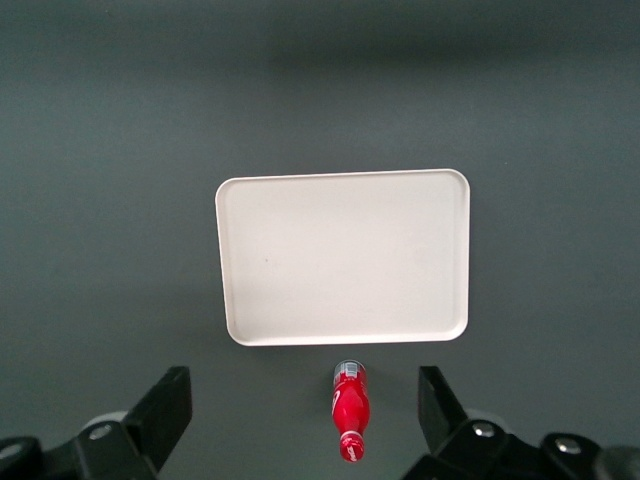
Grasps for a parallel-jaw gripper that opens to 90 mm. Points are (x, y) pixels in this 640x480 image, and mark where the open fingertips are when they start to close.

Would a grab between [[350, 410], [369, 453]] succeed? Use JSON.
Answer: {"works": true}

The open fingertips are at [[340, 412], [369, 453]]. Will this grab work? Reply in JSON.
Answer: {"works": true}

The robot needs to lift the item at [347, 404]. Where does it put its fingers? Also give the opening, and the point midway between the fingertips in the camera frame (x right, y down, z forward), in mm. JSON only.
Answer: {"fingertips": [[331, 430], [370, 429]], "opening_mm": 50, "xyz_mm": [33, 239, 482]}

